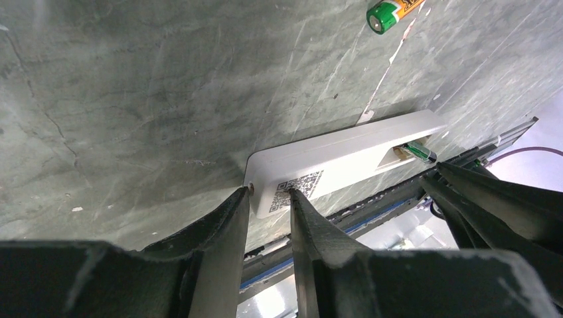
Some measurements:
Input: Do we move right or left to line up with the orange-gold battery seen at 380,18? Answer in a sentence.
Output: Measured against the claw, the orange-gold battery seen at 380,18 lies right.
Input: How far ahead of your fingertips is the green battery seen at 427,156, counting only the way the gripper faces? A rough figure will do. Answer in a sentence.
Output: The forward distance from the fingertips along the approach axis to the green battery seen at 427,156 is 46 millimetres.
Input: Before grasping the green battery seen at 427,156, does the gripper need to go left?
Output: no
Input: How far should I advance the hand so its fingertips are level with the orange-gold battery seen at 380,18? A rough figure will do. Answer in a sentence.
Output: Along where the gripper points, the separation between its tips and the orange-gold battery seen at 380,18 is 32 millimetres.
